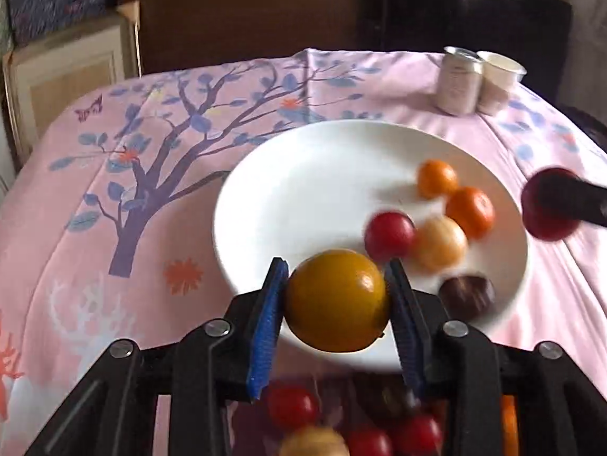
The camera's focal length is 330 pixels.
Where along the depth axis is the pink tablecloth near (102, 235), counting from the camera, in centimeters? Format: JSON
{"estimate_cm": 24.9}

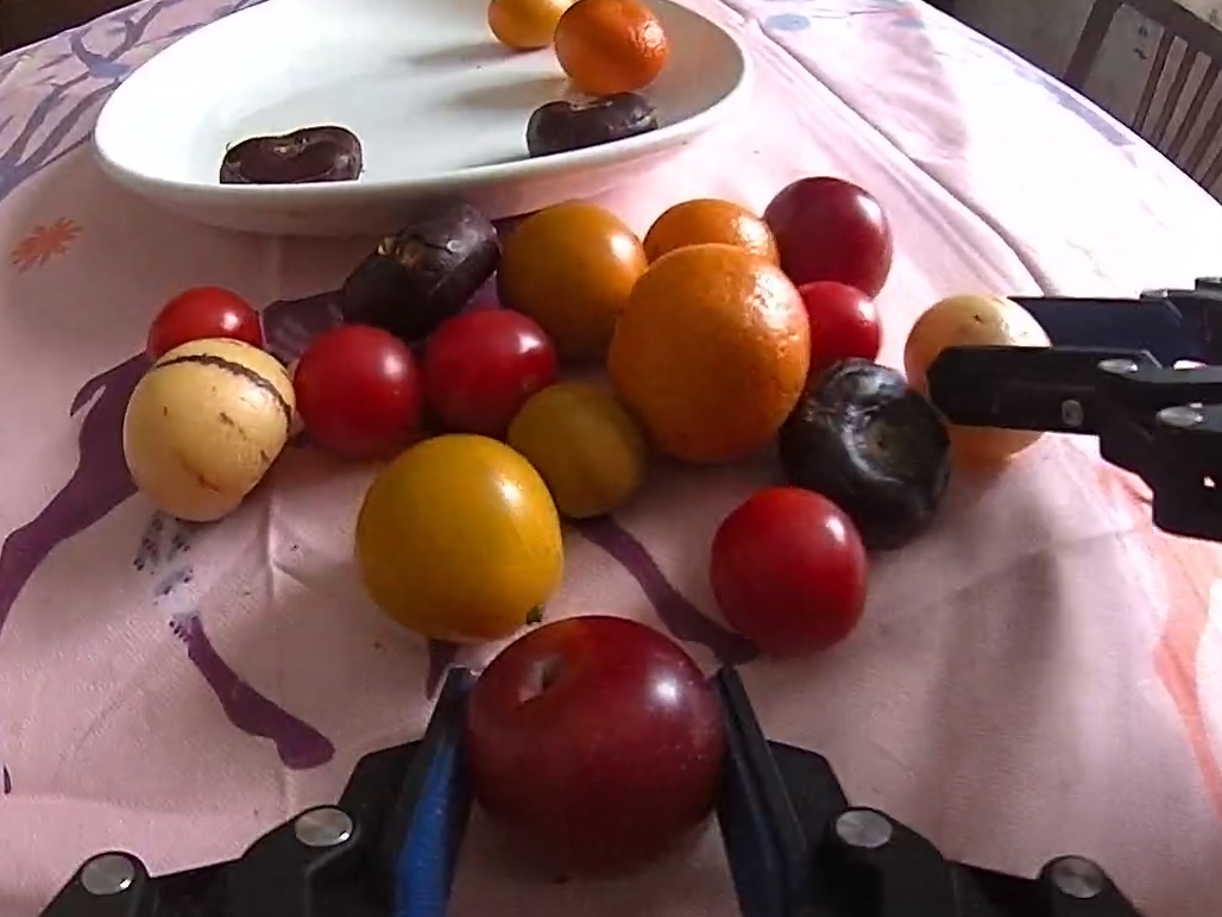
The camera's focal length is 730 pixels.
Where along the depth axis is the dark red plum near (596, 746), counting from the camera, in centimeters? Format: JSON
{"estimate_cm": 9.5}

